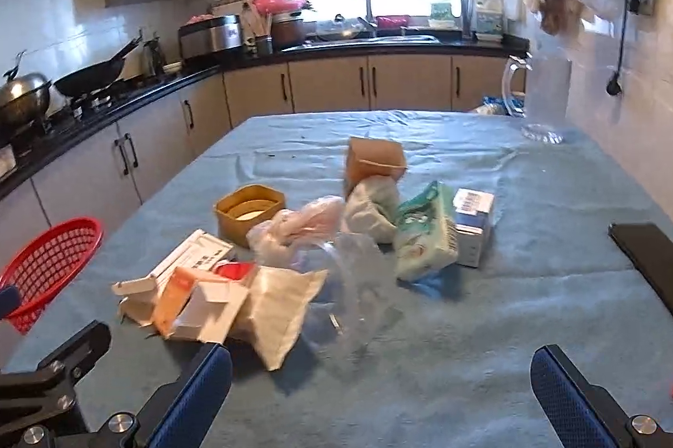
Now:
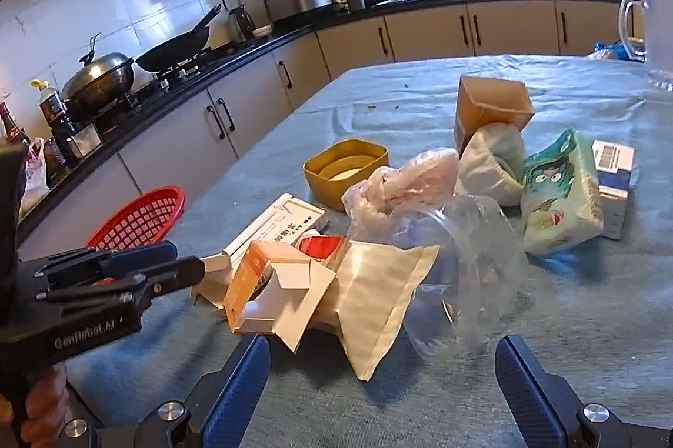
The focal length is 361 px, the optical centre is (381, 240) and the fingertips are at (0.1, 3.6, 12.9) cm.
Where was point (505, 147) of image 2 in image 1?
[382, 195]
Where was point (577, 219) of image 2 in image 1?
[436, 250]
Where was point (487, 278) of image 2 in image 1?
[366, 297]
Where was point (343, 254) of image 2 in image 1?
[254, 275]
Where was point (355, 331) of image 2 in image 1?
[265, 334]
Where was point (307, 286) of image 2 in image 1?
[226, 300]
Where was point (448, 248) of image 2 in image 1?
[334, 274]
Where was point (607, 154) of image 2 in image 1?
[470, 200]
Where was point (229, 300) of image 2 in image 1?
[157, 315]
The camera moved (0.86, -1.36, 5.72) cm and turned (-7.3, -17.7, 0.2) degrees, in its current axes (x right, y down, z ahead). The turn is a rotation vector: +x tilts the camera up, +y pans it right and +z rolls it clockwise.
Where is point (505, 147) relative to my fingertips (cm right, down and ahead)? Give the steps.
Same point in image 1: (382, 195)
Lens distortion: small
Without the rotation = (382, 195) rotated by (7.3, 17.7, -0.2) degrees = (499, 143)
Disparity in x = 499 − 505 = -6 px, too small to triangulate
Estimated depth ≈ 24.1 cm
Right of the camera ≈ 8.9 cm
Down from the camera ≈ -6.6 cm
From the fingertips = (right, down, depth) − fingertips = (8.9, -6.6, 24.1) − (0.1, 3.6, 12.9) = (8.8, -10.2, 11.2) cm
Between the fingers? no
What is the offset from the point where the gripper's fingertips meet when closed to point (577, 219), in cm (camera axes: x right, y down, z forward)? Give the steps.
Same point in image 1: (436, 250)
Lens distortion: too large to triangulate
Estimated depth ≈ 17.9 cm
Right of the camera ≈ 10.9 cm
Down from the camera ≈ -1.2 cm
From the fingertips = (right, down, depth) − fingertips = (10.9, -1.2, 17.9) − (0.1, 3.6, 12.9) = (10.8, -4.8, 5.0) cm
Between the fingers? no
